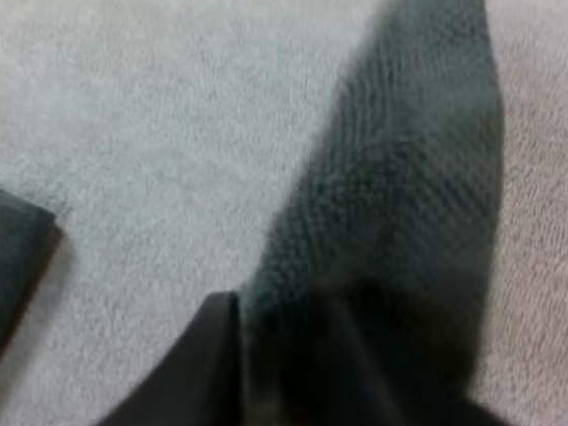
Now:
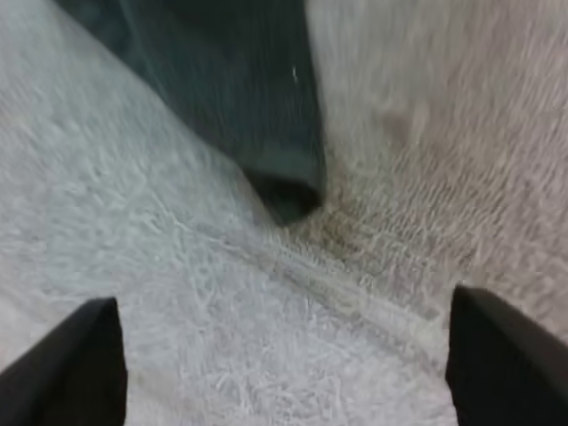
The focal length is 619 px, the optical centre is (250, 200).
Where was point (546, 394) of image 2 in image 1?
on the gripper
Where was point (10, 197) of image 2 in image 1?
out of view
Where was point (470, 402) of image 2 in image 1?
on the gripper
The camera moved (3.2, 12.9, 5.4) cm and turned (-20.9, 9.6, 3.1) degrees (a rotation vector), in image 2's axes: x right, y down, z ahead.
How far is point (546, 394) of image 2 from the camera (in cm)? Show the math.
In image 1: it moves with the camera, so can't triangulate
Estimated depth ≈ 8.1 cm
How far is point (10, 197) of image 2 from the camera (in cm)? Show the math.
In image 1: out of view, so can't triangulate
Estimated depth ≈ 28.1 cm
